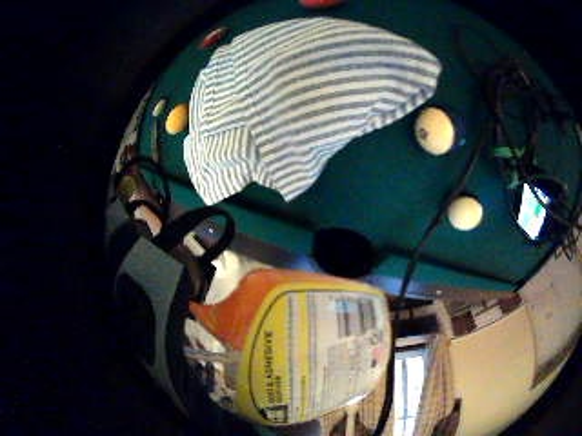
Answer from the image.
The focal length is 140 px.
> Compute the depth of the surface at (381, 237) in camera coordinates.
21.7 cm
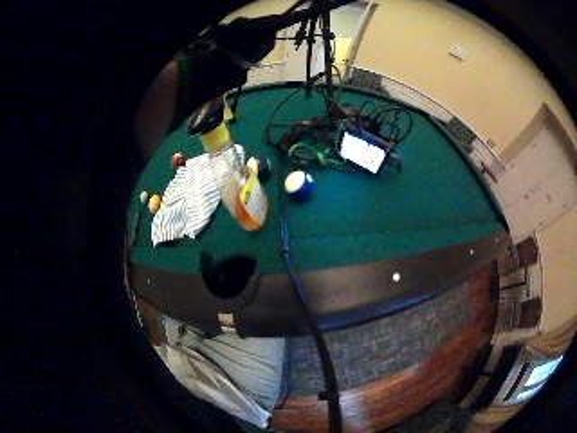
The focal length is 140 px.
> Compute the depth of the surface at (238, 139) in camera coordinates.
36.8 cm
